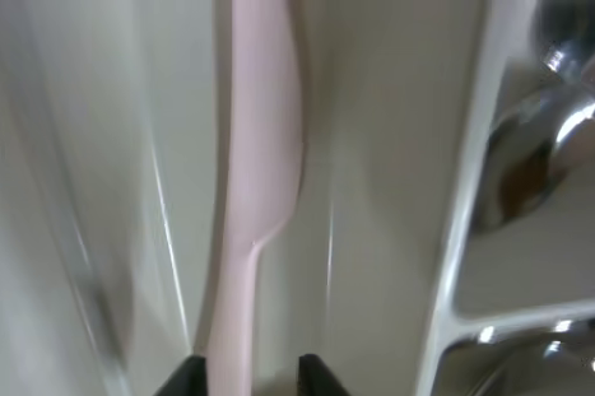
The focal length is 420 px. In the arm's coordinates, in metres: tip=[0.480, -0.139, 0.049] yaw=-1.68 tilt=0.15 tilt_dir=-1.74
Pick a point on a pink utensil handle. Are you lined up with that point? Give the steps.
Pink utensil handle: at (261, 152)
Spot straight below the gripper: (230, 259)
Offset right in the image ≈ 0.010 m
Offset up in the image ≈ 0.037 m
Image right, in the arm's axes = (cos(yaw), sin(yaw)) = (cos(-1.68), sin(-1.68)) = (-0.109, -0.994)
Image up, in the arm's axes = (-sin(yaw), cos(yaw)) = (0.994, -0.109)
Move = offset right · image right + offset up · image up = 0.010 · (-0.109, -0.994) + 0.037 · (0.994, -0.109) = (0.036, -0.014) m
Goal = tip + move = (0.480, -0.139) + (0.036, -0.014) = (0.516, -0.153) m
Distance to move = √(0.036² + (-0.014)²) = 0.039 m
Lined up (within 0.02 m)? 0.039 ≥ 0.02, so no
